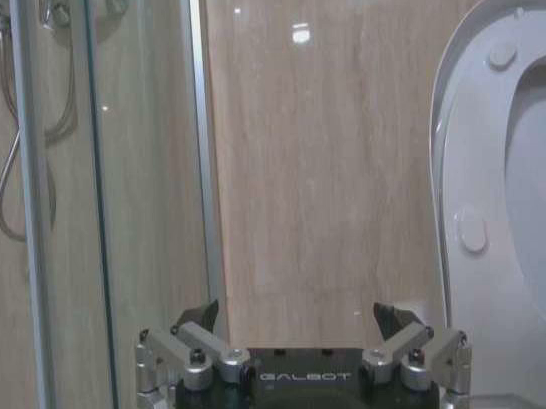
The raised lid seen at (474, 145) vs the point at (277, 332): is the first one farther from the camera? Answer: no
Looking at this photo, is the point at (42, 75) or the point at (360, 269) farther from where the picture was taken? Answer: the point at (360, 269)
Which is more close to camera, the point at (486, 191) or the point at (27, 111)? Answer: the point at (27, 111)
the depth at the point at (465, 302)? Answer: 365 millimeters
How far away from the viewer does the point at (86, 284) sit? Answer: 355 millimeters
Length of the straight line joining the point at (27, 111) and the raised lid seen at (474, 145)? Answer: 520 millimeters
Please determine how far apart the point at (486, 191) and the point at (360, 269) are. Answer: 303 millimeters
